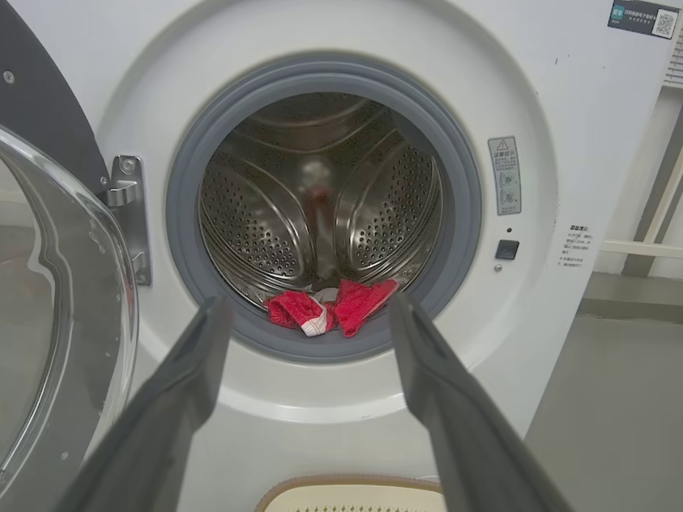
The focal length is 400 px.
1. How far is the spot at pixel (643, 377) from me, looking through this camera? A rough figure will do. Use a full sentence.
The depth of the spot at pixel (643, 377) is 104 cm.
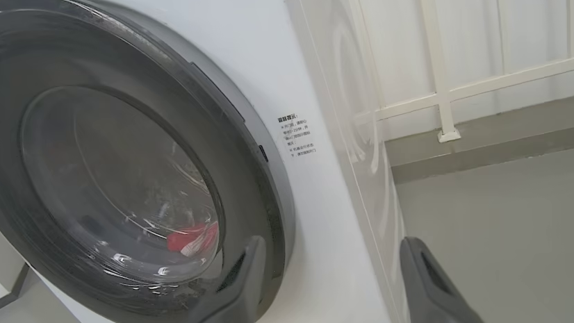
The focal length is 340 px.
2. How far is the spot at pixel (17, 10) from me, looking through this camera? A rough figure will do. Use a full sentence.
The depth of the spot at pixel (17, 10) is 34 cm.
